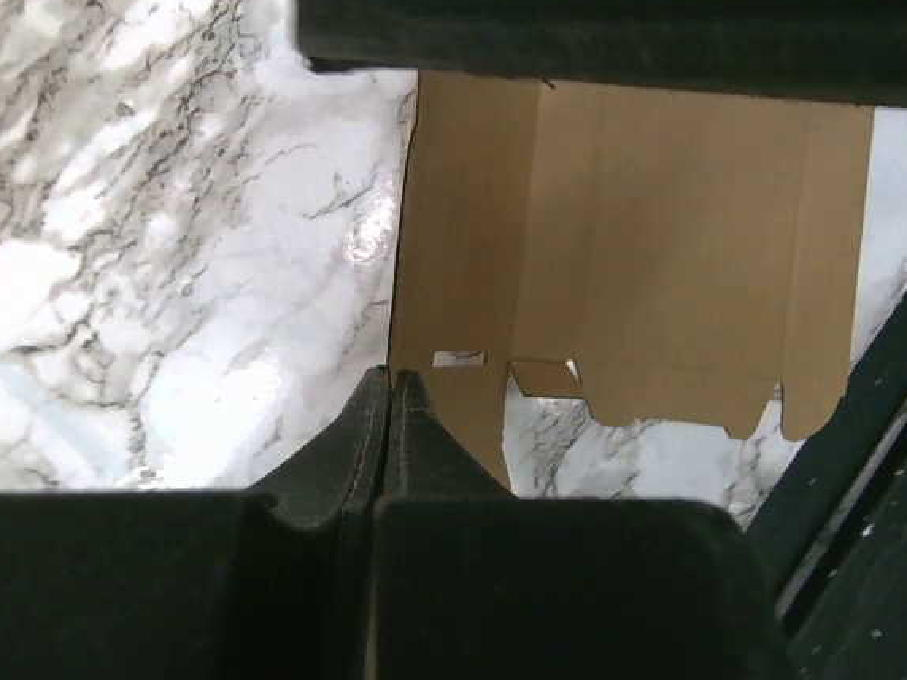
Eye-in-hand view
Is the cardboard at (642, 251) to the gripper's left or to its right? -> Right for the cardboard at (642, 251).
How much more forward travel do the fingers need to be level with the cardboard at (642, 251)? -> About 2.7 inches.
